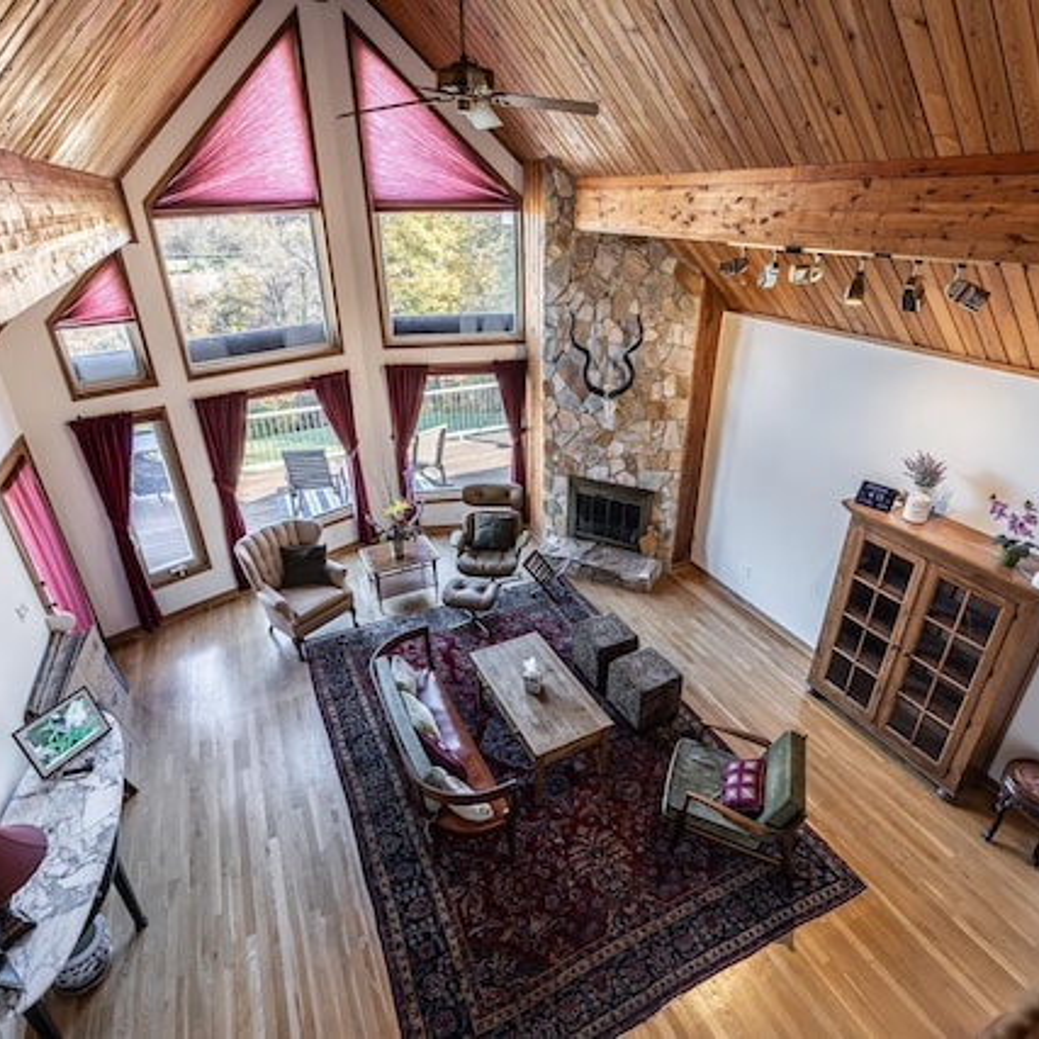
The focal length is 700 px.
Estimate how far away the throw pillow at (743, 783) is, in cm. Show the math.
Edge pixels: (747, 758), (747, 815)
Real span ≈ 35.8 cm
Span in pixels = 815 - 758 = 57 px
Distance from the camera = focal length * real span / span in pixels = 700 * 35.8 / 57 = 439.6 cm
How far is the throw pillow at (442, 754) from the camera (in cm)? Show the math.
Edge pixels: (418, 735), (467, 779)
Real span ≈ 41.6 cm
Span in pixels = sqrt((467 - 418)^2 + (779 - 735)^2) = 66 px
Distance from the camera = focal length * real span / span in pixels = 700 * 41.6 / 66 = 441.2 cm
